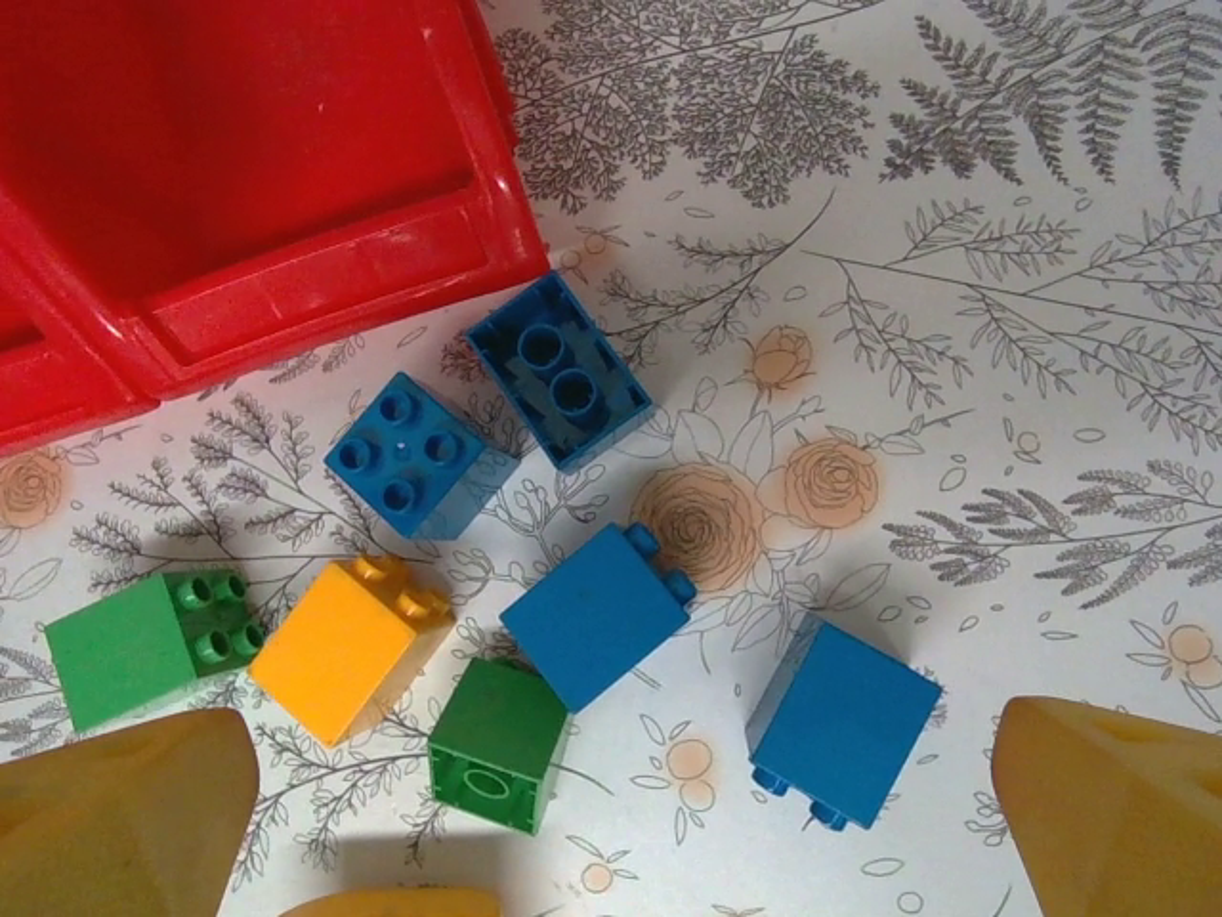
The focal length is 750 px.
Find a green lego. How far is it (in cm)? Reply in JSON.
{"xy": [499, 734], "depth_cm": 19.3}
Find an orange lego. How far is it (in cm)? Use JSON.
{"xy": [346, 654], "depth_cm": 19.4}
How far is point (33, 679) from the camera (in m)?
0.238
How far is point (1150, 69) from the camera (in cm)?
21.9
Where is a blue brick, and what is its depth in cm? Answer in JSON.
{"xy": [548, 358], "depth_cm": 22.0}
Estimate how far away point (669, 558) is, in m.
0.219
